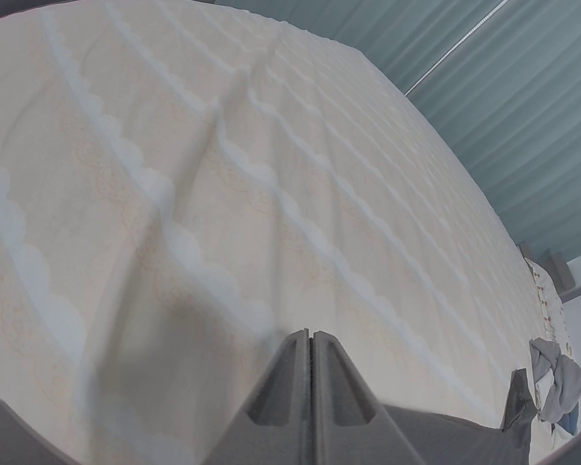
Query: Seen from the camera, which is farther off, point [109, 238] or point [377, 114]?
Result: point [377, 114]
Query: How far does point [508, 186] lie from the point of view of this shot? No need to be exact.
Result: about 103 cm
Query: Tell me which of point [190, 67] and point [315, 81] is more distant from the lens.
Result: point [315, 81]
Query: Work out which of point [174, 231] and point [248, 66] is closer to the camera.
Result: point [174, 231]
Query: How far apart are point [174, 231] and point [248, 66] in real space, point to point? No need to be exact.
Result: about 23 cm
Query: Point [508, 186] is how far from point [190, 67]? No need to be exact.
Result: about 167 cm
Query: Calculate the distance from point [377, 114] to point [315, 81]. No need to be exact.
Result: about 16 cm
